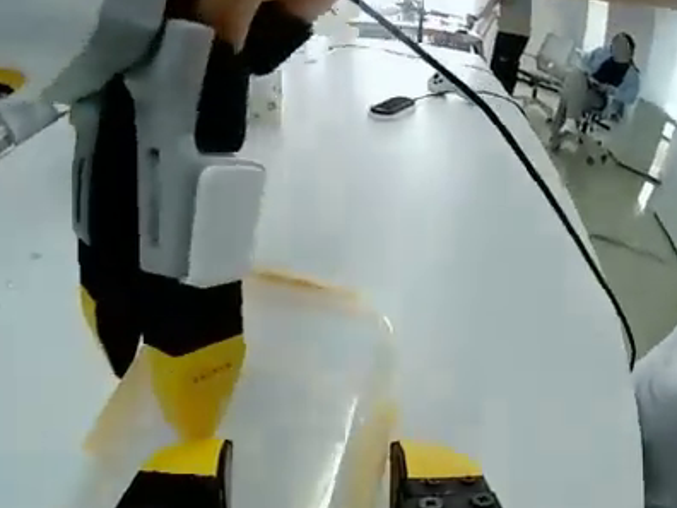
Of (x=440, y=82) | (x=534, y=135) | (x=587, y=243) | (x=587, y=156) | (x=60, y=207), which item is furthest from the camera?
(x=587, y=156)

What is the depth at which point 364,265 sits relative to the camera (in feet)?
1.012

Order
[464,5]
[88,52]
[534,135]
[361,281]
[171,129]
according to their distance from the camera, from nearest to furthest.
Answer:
[88,52]
[171,129]
[361,281]
[534,135]
[464,5]

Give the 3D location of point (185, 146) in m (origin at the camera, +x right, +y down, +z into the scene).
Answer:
(-0.037, -0.027, 0.082)

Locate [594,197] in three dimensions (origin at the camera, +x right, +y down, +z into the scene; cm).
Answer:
(160.9, -37.5, 183.9)

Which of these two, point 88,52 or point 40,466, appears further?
point 40,466

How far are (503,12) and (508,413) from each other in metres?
2.330

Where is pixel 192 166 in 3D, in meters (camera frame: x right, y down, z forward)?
(-0.036, -0.022, 0.083)

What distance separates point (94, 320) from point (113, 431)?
0.112 metres

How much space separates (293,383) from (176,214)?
0.545 ft

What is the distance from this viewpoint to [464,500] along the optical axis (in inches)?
2.60

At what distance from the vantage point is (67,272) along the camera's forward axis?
292 mm

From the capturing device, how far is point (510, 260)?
12.55 inches

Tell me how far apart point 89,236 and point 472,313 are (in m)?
0.259

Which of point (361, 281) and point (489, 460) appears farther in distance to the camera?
point (361, 281)

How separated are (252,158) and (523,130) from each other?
0.511 meters

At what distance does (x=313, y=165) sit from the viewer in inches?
17.73

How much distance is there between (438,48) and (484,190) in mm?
1318

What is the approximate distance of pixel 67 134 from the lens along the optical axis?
24.98 inches

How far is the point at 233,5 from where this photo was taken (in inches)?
3.17

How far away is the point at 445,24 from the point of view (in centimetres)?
235.4

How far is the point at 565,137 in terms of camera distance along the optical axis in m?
2.302

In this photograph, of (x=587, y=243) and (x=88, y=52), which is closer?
(x=88, y=52)
